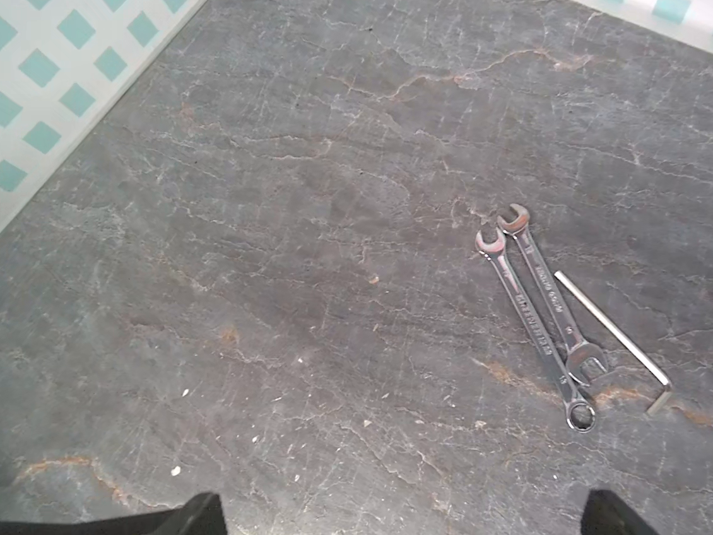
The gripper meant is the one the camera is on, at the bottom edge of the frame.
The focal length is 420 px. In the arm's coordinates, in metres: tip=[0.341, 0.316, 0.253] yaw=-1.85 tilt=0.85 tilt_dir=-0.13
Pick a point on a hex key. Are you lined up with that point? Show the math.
Hex key: pixel (614, 339)
Going straight down, the gripper lands at: (453, 478)
Gap right in the picture ~ 0.128 m
Gap up in the picture ~ 0.091 m
Picture right, in the arm's axes = (cos(yaw), sin(yaw)) = (cos(-1.85), sin(-1.85)) = (-0.276, -0.961)
Picture up, in the arm's axes = (-sin(yaw), cos(yaw)) = (0.961, -0.276)
Move = gap right * picture right + gap up * picture up = 0.128 * (-0.276, -0.961) + 0.091 * (0.961, -0.276) = (0.052, -0.148) m
Goal = tip + move = (0.341, 0.316) + (0.052, -0.148) = (0.393, 0.168) m
Length of the move = sqrt(0.052**2 + (-0.148)**2) = 0.157 m
Lined up (within 0.02 m)? 0.157 >= 0.02, so no
